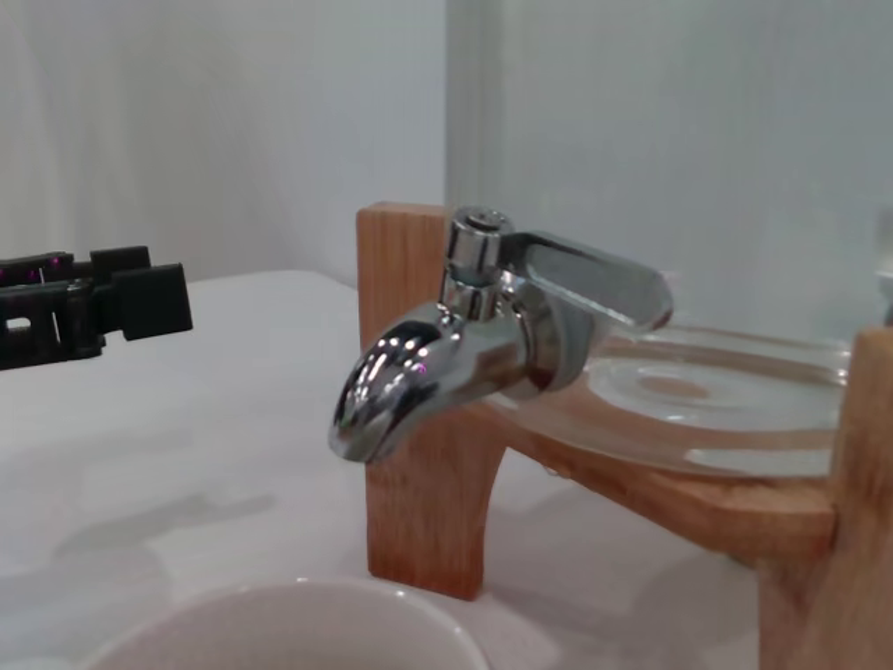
Question: What does the spout at (438, 362) measure across (millimeters)? Number only.
Answer: 22

Question: Measure the straight-line distance from the small chrome faucet at (519, 317) to the spout at (438, 362). Report lengths in millimeters. Number only.
Answer: 24

Question: Range to the small chrome faucet at (519, 317) (millimeters)? Number only.
Answer: 200

Question: I'm curious how long the spout at (438, 362) is. Report lengths in millimeters. Number only.
Answer: 48

